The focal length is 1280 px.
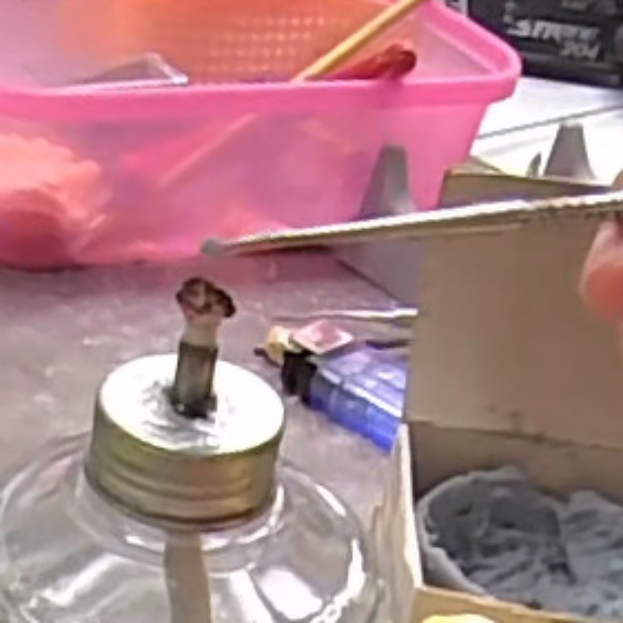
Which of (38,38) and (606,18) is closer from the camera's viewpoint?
(38,38)

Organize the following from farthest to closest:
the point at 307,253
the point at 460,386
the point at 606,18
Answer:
the point at 606,18
the point at 307,253
the point at 460,386

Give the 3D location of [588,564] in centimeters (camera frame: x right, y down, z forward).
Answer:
(5.3, 4.9, 26.0)

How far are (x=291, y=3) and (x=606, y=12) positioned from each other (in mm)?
231

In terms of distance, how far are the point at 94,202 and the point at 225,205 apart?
1.84 inches

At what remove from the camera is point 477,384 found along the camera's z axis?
26.3cm

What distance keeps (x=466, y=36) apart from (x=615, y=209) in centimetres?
27.5

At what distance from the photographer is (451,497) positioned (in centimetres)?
26.3

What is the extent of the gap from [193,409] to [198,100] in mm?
181

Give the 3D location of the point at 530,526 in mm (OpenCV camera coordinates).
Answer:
(43, 43, 268)

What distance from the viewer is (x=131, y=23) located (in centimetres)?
45.6

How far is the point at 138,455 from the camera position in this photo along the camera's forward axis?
0.603 ft

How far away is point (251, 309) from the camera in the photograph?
37.7 cm

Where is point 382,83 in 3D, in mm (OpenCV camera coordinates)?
(21, -67, 379)

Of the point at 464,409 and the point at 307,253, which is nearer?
the point at 464,409

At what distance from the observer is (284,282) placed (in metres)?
0.402

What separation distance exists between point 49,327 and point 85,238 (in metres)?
0.041

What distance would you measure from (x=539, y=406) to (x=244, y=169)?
18.5cm

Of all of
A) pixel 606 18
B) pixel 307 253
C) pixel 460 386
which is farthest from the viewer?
pixel 606 18

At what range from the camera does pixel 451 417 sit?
26.3 centimetres

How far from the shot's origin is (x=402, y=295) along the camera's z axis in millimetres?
404

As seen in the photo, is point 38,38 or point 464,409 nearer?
point 464,409

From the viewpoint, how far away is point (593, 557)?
0.853 feet
